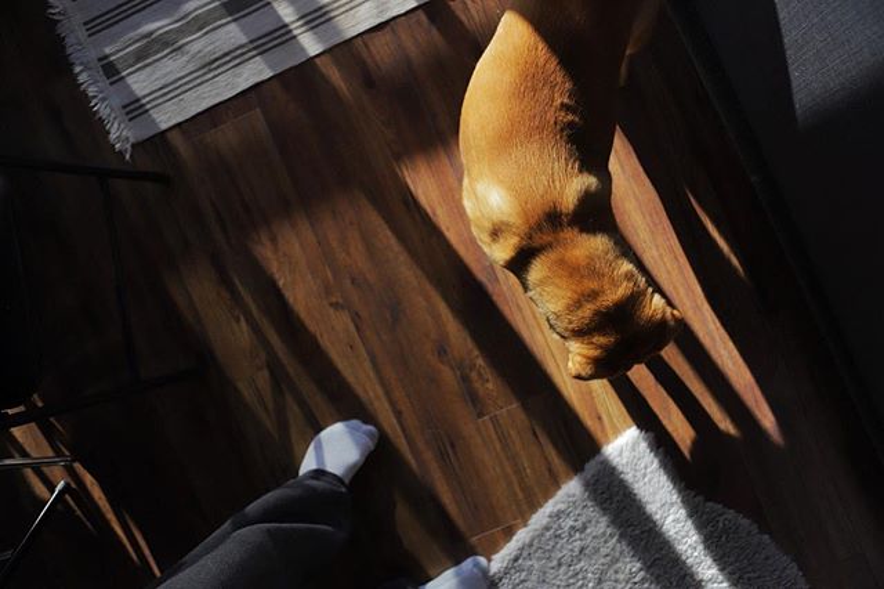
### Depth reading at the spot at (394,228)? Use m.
The spot at (394,228) sits about 1.93 m away.

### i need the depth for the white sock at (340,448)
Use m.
Close to 1.90 m.

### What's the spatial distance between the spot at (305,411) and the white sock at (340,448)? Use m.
About 0.11 m apart.

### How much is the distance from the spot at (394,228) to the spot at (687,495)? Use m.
Around 0.68 m.

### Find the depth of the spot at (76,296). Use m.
1.99 m.

